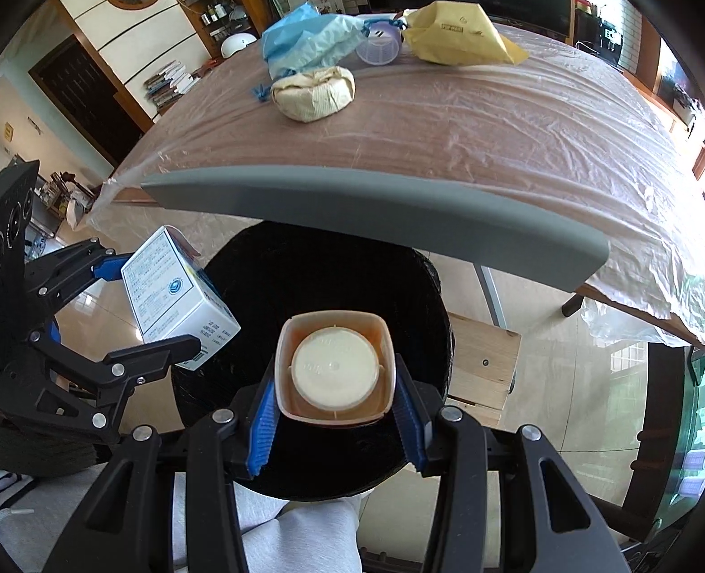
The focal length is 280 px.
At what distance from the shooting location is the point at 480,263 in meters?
0.116

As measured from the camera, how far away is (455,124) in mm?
135

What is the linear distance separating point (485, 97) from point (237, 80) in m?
0.284

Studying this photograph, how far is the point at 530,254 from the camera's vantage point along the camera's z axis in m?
0.095

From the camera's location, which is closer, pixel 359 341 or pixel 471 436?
pixel 471 436

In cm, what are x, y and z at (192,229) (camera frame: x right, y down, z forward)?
(-28.2, -10.3, 42.3)

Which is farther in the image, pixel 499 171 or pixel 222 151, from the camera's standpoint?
pixel 222 151

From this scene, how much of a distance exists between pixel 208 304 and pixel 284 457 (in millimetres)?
115

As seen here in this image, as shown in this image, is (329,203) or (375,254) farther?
(375,254)

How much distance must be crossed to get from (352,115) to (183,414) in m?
0.255

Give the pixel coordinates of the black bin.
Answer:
(243,281)

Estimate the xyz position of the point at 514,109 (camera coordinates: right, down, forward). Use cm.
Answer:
(10.9, -11.9, 13.3)

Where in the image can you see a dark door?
(85, 92)

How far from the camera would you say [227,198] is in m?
0.145

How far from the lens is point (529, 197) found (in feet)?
0.347

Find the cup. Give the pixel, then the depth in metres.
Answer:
[335,369], 0.098 metres

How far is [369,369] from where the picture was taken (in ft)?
0.318

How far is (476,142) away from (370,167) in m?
0.062

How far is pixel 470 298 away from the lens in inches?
33.65

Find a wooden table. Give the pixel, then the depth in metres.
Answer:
(486, 142), 0.124 metres

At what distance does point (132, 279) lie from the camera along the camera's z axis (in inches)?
5.15
